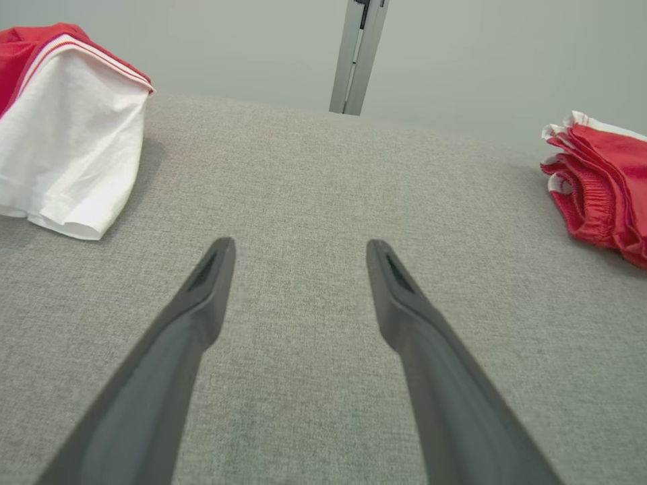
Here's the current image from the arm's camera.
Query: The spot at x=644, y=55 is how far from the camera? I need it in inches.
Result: Approx. 28.0 in.
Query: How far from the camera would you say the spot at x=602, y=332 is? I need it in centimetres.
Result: Approx. 22.0 cm.
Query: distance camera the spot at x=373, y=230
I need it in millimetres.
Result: Approx. 248 mm.
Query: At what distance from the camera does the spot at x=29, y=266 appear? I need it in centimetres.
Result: Approx. 17.7 cm.
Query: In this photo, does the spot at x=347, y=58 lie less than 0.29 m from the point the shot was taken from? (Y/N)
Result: N.
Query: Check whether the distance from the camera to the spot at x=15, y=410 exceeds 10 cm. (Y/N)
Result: Y.
